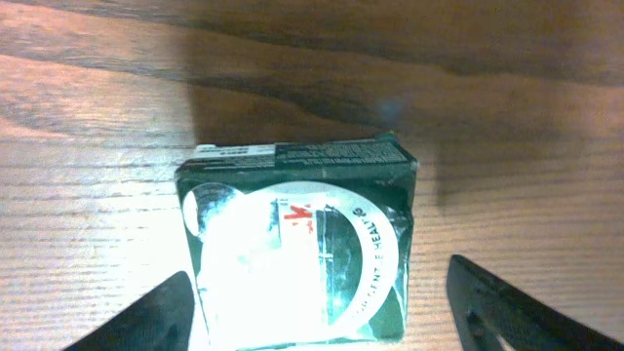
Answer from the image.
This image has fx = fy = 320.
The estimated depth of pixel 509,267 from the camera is 126 mm.
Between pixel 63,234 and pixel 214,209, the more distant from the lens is pixel 63,234.
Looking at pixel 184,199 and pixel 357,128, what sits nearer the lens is pixel 184,199.
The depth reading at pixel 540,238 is 122 mm.
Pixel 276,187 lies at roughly 77 mm from the camera.
